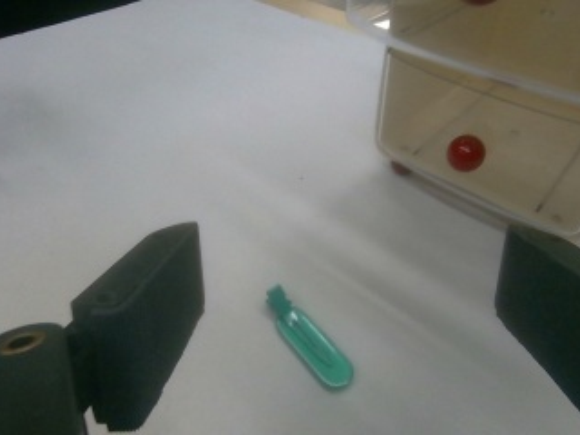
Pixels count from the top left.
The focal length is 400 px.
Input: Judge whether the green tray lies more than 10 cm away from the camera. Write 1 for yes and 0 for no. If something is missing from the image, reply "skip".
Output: skip
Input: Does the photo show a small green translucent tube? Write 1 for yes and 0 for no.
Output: 1
